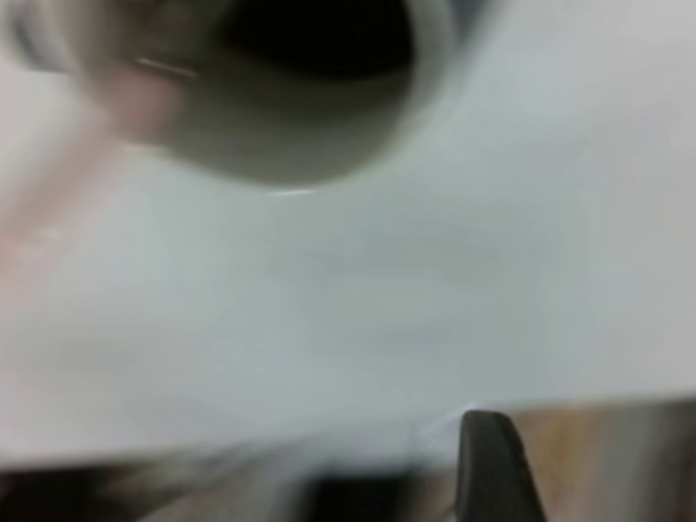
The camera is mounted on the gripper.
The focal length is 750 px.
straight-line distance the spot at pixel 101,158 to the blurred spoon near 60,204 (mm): 53
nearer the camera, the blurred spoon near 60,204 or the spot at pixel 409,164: spot at pixel 409,164
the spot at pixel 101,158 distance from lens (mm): 339
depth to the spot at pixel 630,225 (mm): 296
